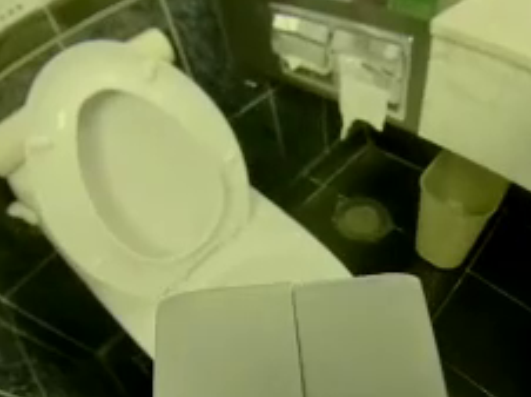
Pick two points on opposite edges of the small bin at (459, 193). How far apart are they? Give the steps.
True size ≈ 17.7 cm
Edge pixels: (421, 198), (482, 228)
Size in the image = √((482 − 421)² + (228 − 198)²) = 68 px
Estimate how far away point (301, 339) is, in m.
0.08
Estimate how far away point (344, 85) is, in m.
0.62
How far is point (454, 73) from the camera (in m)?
0.48
